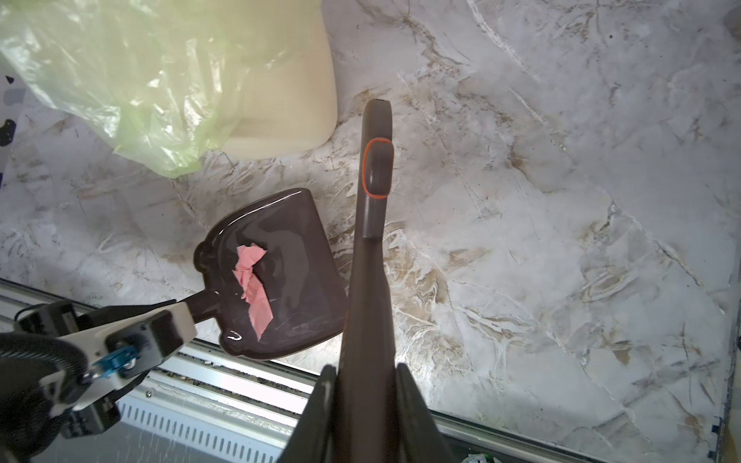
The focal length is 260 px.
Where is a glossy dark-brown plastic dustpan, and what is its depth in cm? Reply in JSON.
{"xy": [279, 222], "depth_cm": 30.0}
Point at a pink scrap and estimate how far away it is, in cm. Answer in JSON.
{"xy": [251, 254], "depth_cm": 29.2}
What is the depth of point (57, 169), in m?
0.441
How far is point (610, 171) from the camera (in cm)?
34.3
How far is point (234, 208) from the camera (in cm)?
40.0
